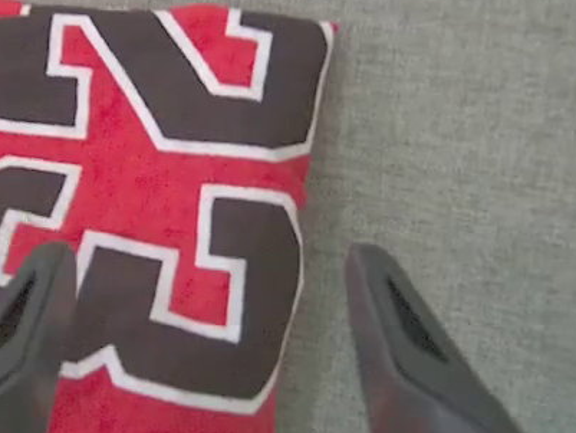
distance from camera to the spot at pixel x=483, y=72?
156 mm

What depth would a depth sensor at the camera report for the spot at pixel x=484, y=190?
155 mm

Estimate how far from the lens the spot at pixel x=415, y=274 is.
157 mm

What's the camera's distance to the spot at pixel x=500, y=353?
155 mm

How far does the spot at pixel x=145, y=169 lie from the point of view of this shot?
145 mm

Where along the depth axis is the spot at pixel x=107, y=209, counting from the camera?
144 mm

